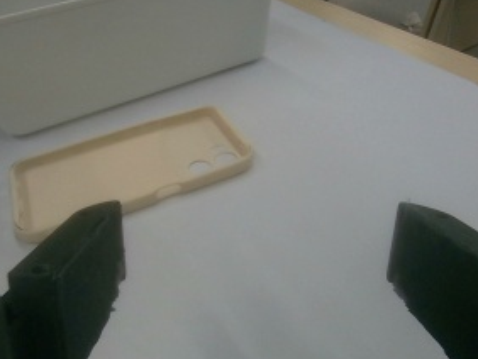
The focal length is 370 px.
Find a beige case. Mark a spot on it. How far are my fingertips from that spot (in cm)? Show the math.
Where the fingertips would meet: pixel (252, 219), depth ≈ 11.2 cm
Beige case: pixel (166, 156), depth ≈ 28.0 cm
Ahead = object depth - fingertip depth = 28.0 - 11.2 = 16.8 cm
Right of the fingertips ≈ -5.1 cm
Down from the fingertips ≈ -3.8 cm
Total distance = √(ahead² + right² + down²) = √(16.8² + (-5.1)² + (-3.8)²) = 18.0 cm
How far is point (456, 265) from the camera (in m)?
0.074
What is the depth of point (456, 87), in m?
0.337
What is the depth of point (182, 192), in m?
0.254
